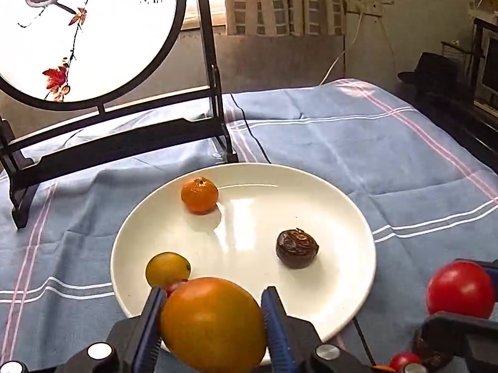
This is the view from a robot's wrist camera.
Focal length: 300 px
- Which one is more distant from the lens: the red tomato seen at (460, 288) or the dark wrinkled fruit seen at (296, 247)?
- the dark wrinkled fruit
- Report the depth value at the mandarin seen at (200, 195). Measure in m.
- 0.340 m
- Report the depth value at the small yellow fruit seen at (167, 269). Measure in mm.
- 257 mm
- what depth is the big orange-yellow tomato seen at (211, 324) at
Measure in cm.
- 9.1 cm
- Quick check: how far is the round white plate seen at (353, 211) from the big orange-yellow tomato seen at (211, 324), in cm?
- 25.3 cm
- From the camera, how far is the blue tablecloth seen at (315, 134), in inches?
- 19.1 in
